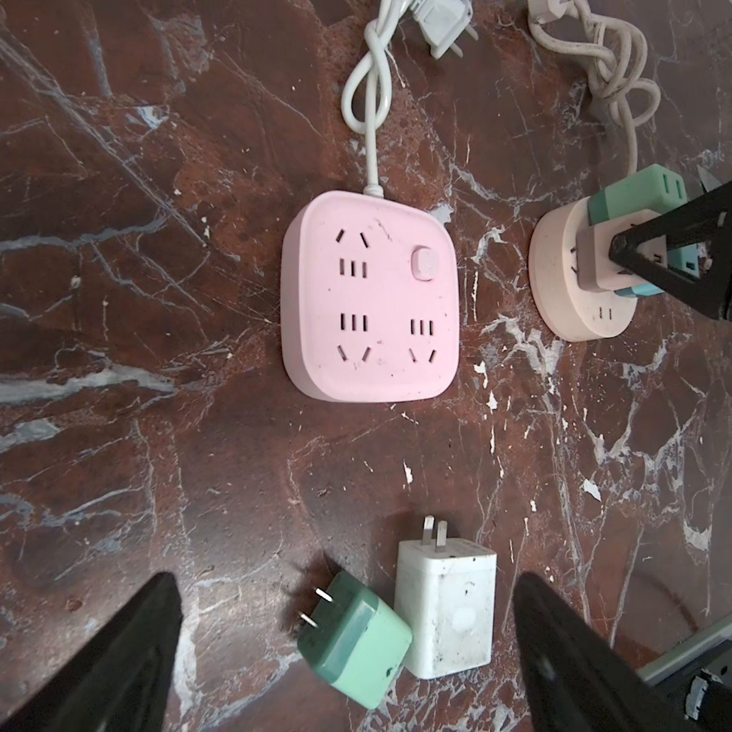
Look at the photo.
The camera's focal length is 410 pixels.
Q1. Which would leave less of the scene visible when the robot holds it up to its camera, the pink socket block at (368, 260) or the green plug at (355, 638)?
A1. the pink socket block

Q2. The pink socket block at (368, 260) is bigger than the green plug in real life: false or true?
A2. true

